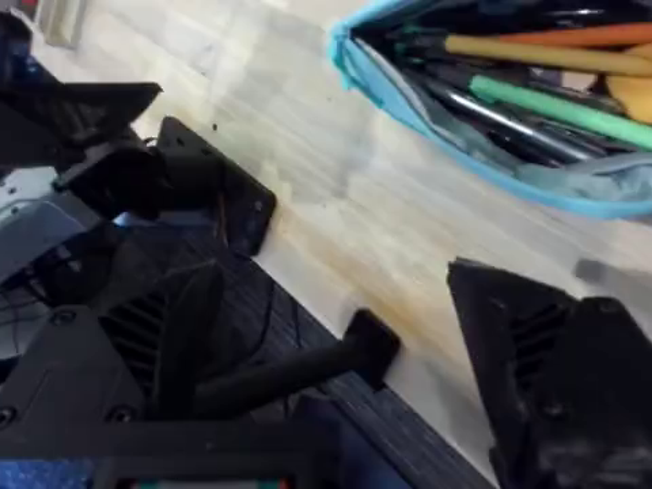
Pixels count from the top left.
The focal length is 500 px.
[request] Which is the far one, the spot at [84, 254] or the yellow-tan pen at [557, 59]? Tell me briefly.
[reply] The spot at [84, 254] is the farther one.
[request] Which is the far one, the spot at [421, 231] or the light green pen at [577, 114]? Tell me briefly.
[reply] The spot at [421, 231] is the farther one.
[request] Which is the far one, the spot at [370, 249] or the spot at [630, 175]? Tell me briefly.
[reply] The spot at [370, 249] is the farther one.
